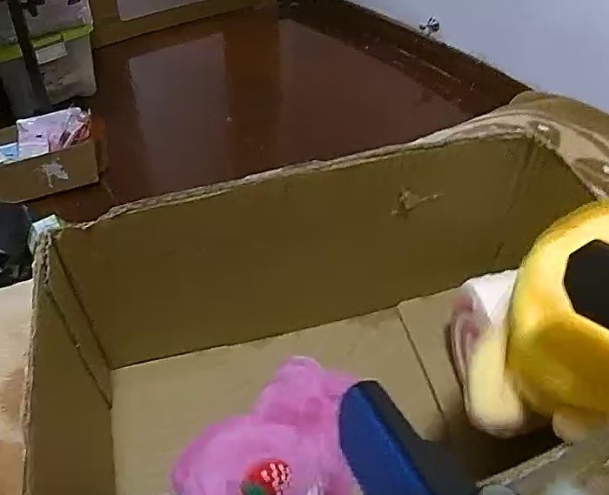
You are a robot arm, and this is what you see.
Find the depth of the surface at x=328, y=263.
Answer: Its depth is about 27.1 centimeters.
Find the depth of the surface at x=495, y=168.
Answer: Its depth is about 26.4 centimeters.
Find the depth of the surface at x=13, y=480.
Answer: Its depth is about 22.5 centimeters.
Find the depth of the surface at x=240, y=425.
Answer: Its depth is about 19.8 centimeters.
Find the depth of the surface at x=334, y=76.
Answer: Its depth is about 159.1 centimeters.
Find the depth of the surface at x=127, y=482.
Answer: Its depth is about 23.2 centimeters.
